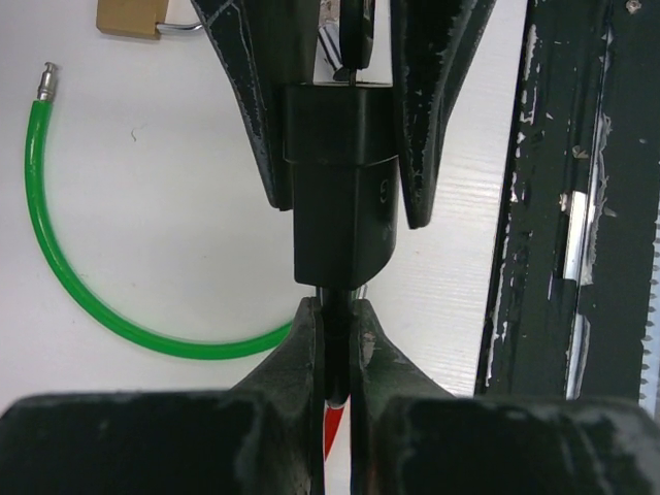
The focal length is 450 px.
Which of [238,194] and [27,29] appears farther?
[27,29]

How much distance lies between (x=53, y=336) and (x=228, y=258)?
0.518ft

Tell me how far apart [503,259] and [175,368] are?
0.274 meters

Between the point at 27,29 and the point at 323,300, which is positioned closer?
the point at 323,300

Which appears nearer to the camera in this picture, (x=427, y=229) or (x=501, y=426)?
(x=501, y=426)

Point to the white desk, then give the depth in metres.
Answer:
(108, 186), 0.375 metres

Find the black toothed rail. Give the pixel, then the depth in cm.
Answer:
(572, 155), 34.4 cm

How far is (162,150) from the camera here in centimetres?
37.4

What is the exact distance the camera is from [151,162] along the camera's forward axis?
1.226ft

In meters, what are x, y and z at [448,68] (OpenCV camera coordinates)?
(0.023, -0.035, 0.086)

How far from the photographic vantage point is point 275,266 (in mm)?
358

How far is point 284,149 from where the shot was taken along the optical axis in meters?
0.100

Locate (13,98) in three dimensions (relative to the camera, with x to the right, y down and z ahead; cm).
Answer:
(-27.1, -12.8, 38.8)

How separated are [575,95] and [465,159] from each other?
10.2 cm

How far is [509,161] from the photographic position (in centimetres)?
35.1

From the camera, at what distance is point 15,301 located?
374 millimetres

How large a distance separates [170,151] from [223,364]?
18.0 centimetres

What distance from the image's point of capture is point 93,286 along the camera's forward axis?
1.212ft

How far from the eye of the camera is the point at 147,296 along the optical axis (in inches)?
14.37
